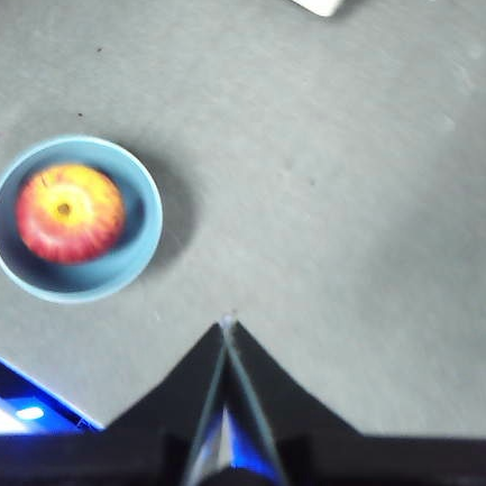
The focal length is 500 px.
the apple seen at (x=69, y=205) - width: 72mm.
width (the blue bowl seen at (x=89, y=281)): 120mm.
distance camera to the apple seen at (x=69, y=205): 351mm.
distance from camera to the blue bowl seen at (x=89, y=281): 389mm.
